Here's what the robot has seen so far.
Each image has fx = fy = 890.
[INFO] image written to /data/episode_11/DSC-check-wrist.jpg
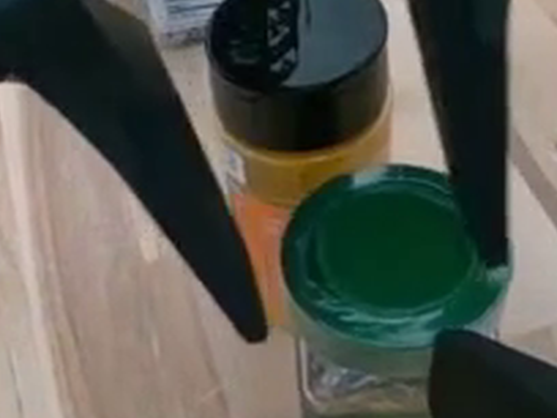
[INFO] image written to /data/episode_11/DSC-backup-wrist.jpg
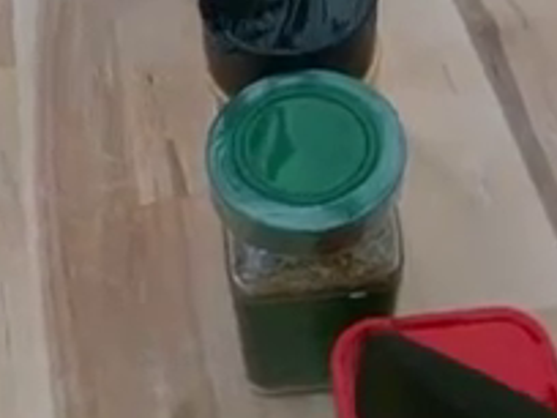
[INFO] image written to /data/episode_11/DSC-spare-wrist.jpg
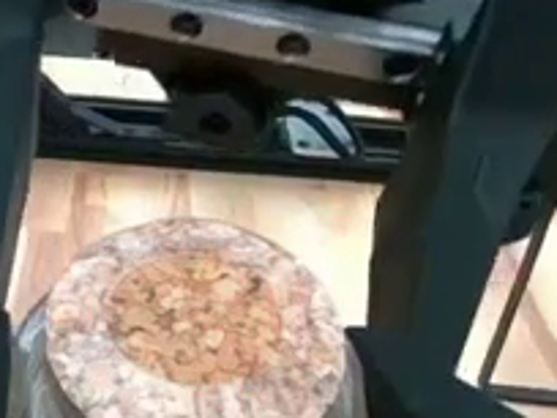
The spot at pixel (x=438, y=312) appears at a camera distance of 5.2 inches.
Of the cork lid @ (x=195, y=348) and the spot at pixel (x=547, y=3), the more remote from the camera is the spot at pixel (x=547, y=3).
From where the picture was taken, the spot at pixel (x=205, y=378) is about 3.3 inches away.
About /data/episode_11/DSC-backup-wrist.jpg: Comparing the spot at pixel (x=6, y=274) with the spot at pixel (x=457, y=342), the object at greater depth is the spot at pixel (x=6, y=274).
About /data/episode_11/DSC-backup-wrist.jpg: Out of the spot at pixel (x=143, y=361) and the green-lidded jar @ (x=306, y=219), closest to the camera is the green-lidded jar @ (x=306, y=219).
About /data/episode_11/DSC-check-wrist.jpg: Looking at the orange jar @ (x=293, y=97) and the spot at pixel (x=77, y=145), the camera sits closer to the orange jar @ (x=293, y=97).
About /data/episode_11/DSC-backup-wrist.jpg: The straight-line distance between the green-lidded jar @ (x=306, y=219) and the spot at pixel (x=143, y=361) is 4.7 inches.
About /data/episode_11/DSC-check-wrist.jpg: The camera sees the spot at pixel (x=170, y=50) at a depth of 14.9 inches.
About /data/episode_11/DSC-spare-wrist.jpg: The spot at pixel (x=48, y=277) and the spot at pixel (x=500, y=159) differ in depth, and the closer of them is the spot at pixel (x=500, y=159).
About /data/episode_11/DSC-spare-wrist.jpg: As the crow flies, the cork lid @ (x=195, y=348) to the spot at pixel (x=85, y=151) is 24.4 inches.
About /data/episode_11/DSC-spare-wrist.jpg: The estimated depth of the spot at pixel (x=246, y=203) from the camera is 26.5 inches.
